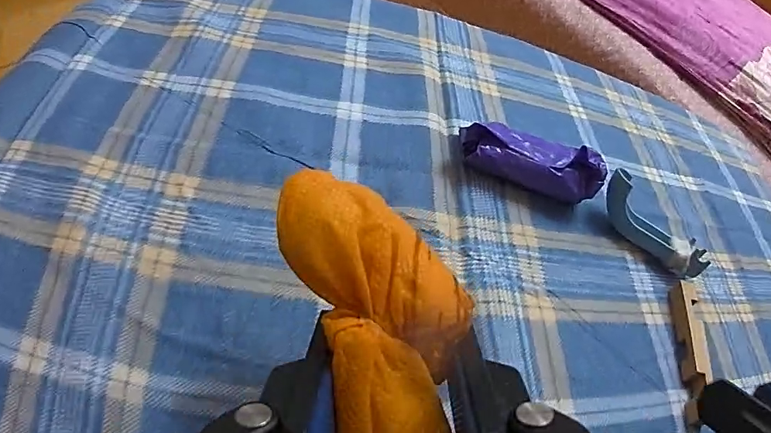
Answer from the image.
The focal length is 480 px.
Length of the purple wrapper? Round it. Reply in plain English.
Around 3 in long.
